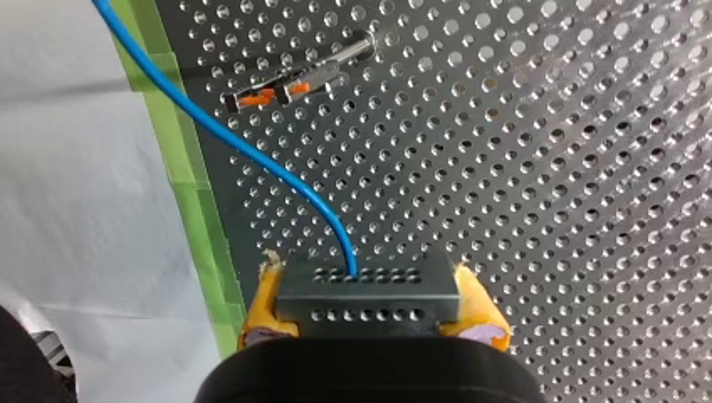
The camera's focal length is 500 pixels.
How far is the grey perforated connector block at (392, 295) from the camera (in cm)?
11.1
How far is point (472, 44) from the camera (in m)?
0.33
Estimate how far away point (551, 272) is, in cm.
38.5
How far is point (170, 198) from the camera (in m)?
0.46
